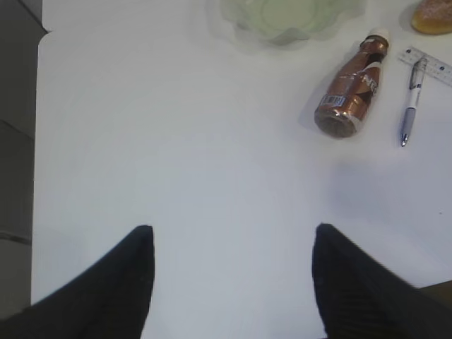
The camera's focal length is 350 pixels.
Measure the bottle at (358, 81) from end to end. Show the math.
Real span ≈ 16.4 cm
Endpoints: (329, 135), (387, 31)
Span in the image = sqrt((387 - 329)^2 + (135 - 31)^2) = 119 px
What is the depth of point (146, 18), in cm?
63.5
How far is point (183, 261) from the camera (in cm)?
44.0
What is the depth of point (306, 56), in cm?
53.4
